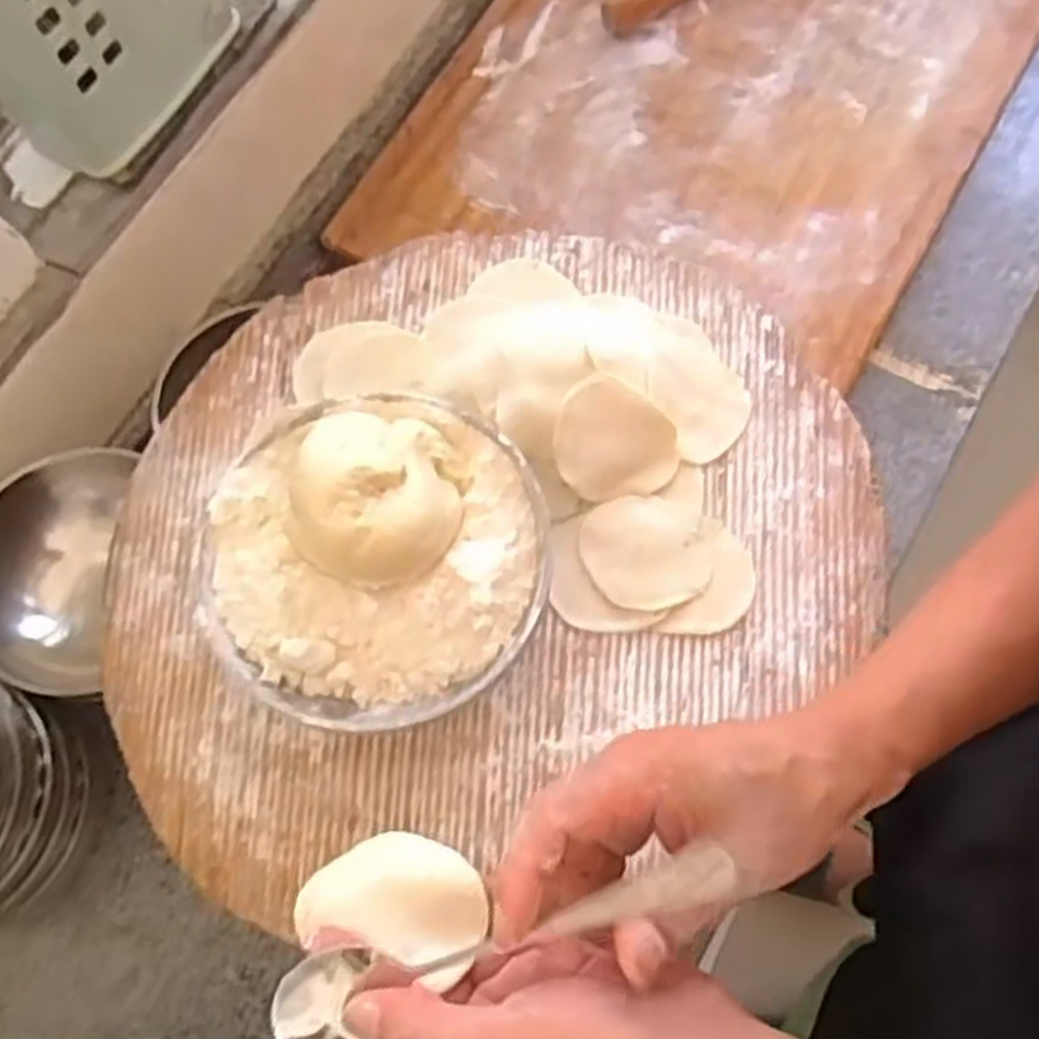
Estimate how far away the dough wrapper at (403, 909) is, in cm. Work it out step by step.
Opposite edges: (293, 909), (490, 909)
True span: about 7.5 cm
Apparent span = 490 - 293 = 197 px
Focal length: about 1030 px
Depth = focal length * true span / apparent span = 1030 * 7.5 / 197 = 39.2 cm
